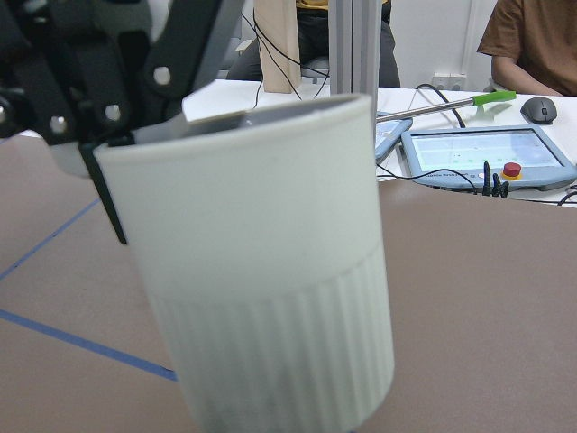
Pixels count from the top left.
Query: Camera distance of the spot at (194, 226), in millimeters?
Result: 116 millimeters
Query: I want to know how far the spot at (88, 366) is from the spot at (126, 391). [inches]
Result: 2.3 inches
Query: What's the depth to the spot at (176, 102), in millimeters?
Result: 120 millimeters
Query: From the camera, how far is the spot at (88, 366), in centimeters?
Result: 43.3 centimeters
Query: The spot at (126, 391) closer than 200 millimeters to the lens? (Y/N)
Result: N
